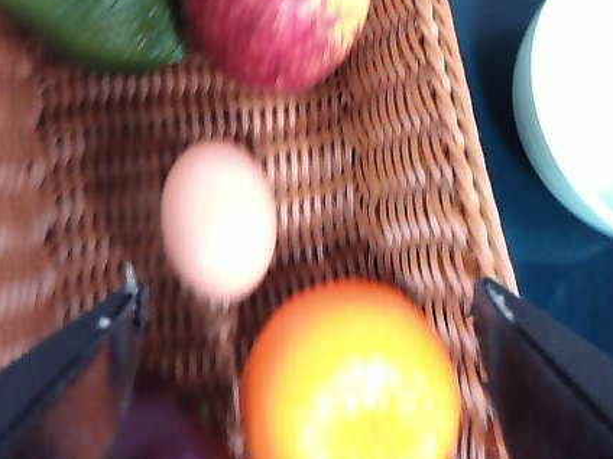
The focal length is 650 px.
1. Cutting the print down the middle and keeping only the left piece, would you still have most of the basket located at <35, 159>?
Yes
2. Which side should I shove the basket located at <35, 159> from, left or right, so it slides out of the frame across the closer side edge?
Right
